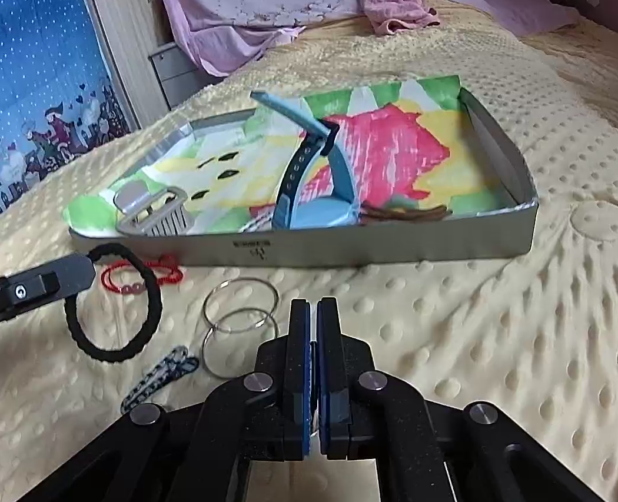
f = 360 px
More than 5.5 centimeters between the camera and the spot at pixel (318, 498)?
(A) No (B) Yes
B
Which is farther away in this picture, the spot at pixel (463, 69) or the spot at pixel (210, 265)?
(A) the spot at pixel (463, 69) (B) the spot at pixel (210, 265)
A
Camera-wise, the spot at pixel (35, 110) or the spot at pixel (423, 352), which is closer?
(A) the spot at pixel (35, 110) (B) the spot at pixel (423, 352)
B
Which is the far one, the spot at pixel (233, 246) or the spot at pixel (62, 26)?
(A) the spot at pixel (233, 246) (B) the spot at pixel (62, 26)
B
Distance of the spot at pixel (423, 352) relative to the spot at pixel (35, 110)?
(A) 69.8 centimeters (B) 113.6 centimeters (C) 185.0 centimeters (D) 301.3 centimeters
B
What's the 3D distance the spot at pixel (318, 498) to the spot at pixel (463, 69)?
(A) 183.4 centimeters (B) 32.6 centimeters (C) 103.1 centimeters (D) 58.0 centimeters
D
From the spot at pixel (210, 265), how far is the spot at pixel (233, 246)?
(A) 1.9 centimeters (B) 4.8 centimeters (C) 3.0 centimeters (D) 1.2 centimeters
C
